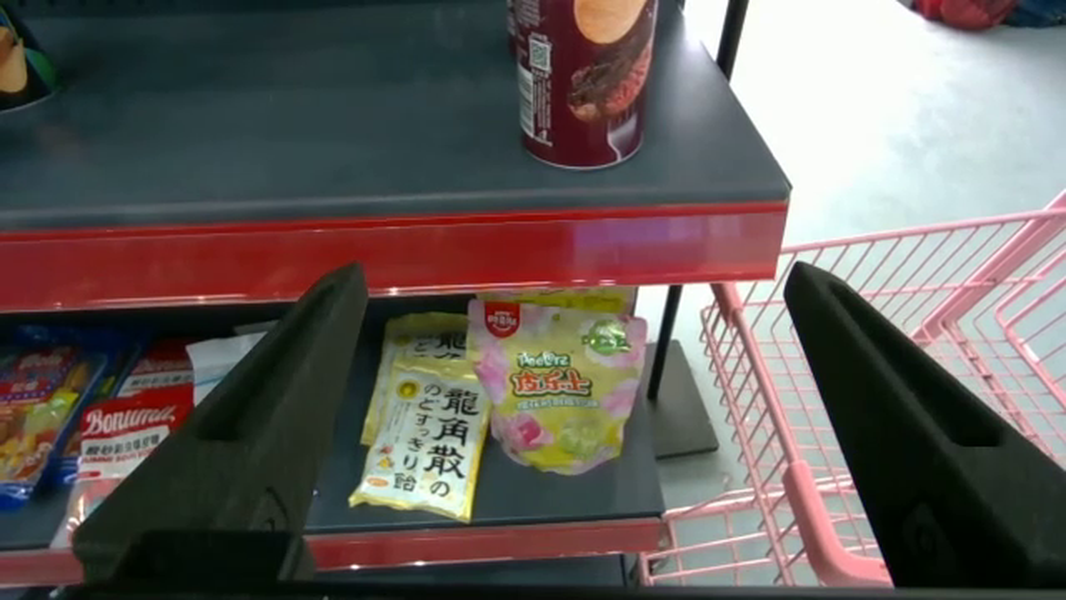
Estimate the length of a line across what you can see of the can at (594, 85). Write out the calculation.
Real span ≈ 6.2 cm
Opposite edges: (518, 85), (645, 85)
Span in pixels = 645 − 518 = 127 px
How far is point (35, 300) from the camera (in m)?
0.260
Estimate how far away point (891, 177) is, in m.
1.893
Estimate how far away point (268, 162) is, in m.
0.293
